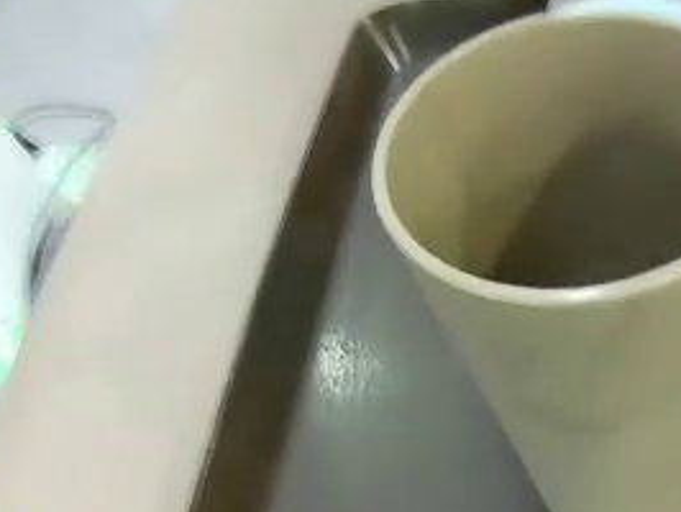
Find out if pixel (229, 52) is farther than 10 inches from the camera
Yes

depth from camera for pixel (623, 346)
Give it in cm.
17.2 centimeters

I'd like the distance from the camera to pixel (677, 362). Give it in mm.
181 millimeters

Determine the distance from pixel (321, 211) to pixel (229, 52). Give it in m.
0.188 meters

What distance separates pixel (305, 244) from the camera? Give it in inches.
16.0 inches

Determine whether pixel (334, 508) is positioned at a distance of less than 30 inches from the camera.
Yes

